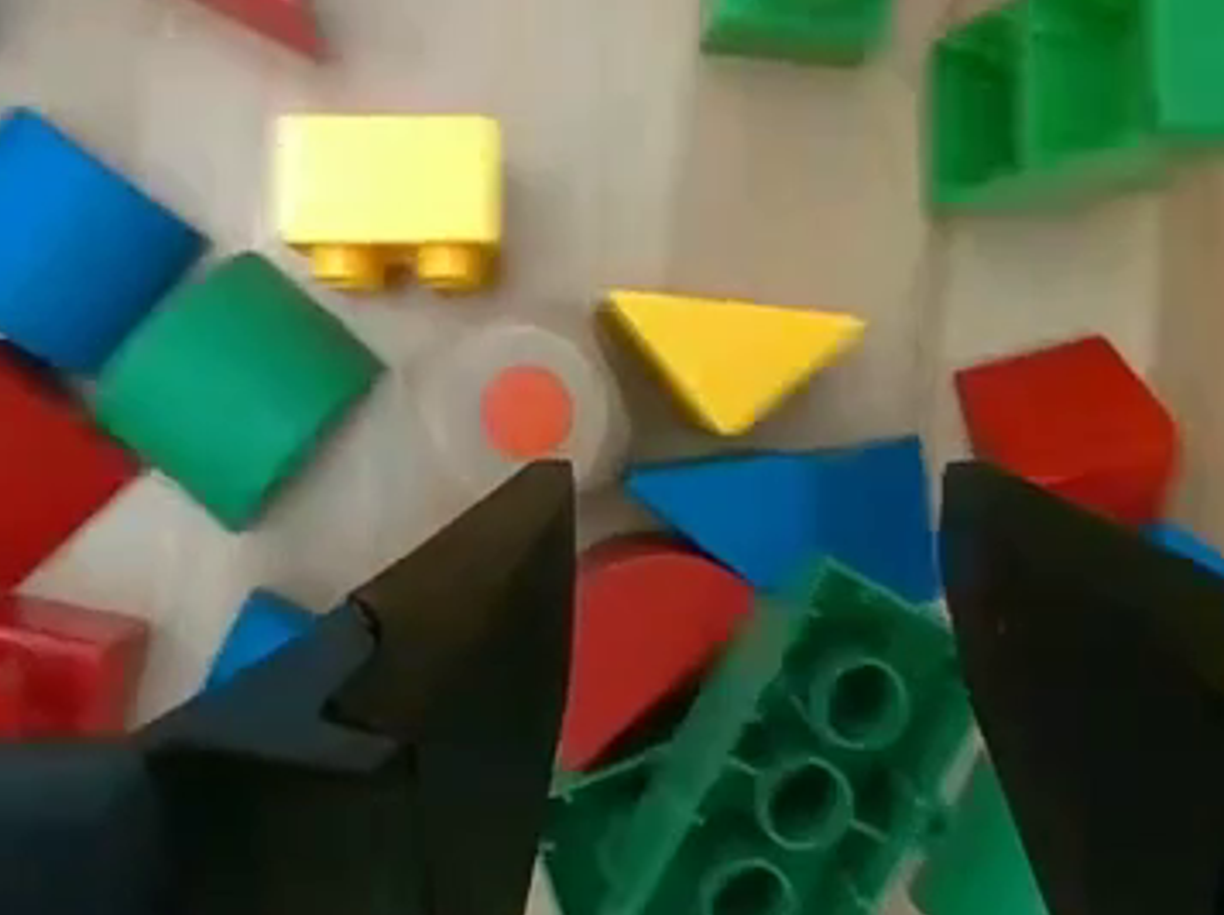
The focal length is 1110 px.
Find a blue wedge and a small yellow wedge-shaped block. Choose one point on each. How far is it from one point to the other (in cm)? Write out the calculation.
Blue wedge: pixel (790, 512), depth ≈ 17.3 cm
Small yellow wedge-shaped block: pixel (728, 351), depth ≈ 17.2 cm
Offset in the image plane ≈ 2.7 cm
Depth offset = 17.3 - 17.2 = 0.1 cm
Straight-line distance = √(offset in the image plane² + depth offset²) = √(2.7² + 0.1²) = 2.7 cm
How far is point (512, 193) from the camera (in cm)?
19.8
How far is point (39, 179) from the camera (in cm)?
16.8
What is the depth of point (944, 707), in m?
0.160
